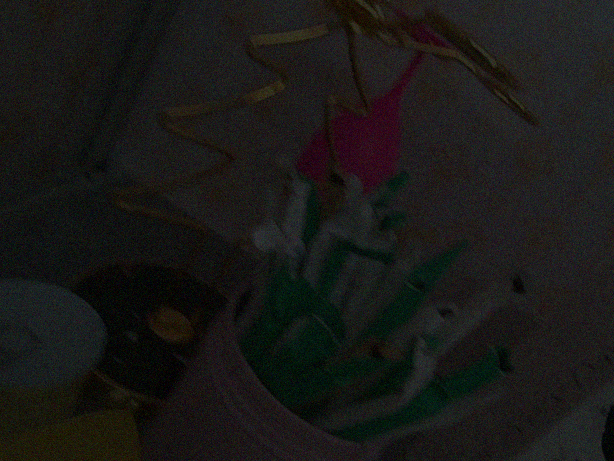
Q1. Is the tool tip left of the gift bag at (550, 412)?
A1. Yes.

